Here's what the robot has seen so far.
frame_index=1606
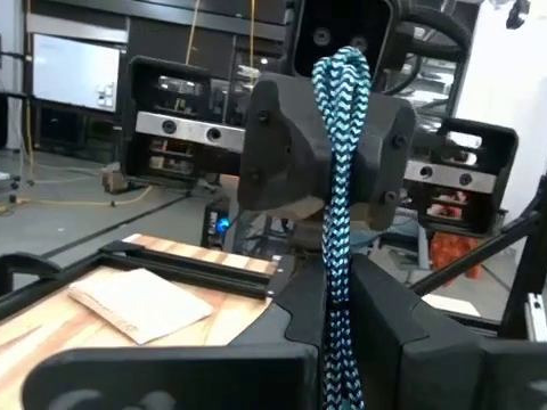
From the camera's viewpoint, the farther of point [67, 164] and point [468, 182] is point [67, 164].
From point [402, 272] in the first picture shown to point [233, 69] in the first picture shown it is 3.5 m.
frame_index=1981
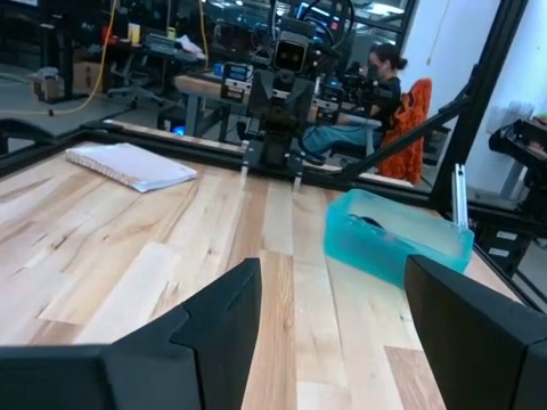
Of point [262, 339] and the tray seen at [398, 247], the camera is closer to point [262, 339].
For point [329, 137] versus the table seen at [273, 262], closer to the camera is the table seen at [273, 262].
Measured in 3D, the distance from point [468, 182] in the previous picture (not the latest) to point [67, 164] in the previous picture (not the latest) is 6.0 m.
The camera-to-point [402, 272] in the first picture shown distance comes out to 2.4 m.
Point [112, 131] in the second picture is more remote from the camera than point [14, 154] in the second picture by 0.2 m.
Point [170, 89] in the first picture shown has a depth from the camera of 0.2 m.
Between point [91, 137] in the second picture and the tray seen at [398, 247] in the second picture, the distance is 0.6 m.
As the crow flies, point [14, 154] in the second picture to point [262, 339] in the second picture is 0.5 m.
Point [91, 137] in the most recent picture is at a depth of 0.7 m.
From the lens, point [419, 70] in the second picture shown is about 4.1 m away.
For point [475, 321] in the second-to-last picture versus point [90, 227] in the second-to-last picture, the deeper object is point [90, 227] in the second-to-last picture.
